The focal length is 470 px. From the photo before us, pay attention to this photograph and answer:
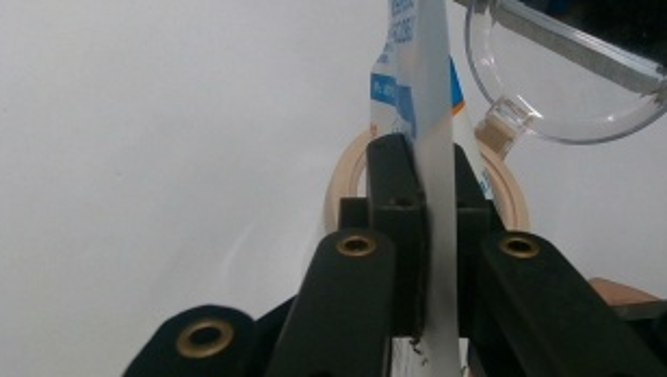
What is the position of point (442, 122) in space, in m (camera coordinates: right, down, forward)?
(0.021, -0.013, 0.090)

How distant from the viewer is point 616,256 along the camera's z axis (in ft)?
0.962

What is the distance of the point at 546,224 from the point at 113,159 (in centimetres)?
26.4

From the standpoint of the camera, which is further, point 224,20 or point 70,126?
point 224,20

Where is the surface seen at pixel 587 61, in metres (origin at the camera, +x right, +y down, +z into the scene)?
(0.095, -0.047, 0.166)

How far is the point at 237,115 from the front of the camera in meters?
0.294

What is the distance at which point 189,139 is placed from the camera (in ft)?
0.920

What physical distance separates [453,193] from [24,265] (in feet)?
0.743

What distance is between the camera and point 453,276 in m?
0.081

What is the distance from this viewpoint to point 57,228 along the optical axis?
24.4 centimetres

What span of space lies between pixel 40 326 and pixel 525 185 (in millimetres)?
283

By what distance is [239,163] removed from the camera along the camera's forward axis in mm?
278

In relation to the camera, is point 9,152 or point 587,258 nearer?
point 9,152

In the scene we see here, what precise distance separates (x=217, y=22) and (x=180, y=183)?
127mm

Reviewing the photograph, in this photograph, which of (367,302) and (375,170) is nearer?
(367,302)

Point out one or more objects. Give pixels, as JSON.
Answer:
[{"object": "tan tape ring", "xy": [347, 172]}, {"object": "clear stemmed glass", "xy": [585, 33]}]

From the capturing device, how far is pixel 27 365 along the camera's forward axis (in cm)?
21.4

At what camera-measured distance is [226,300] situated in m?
0.239
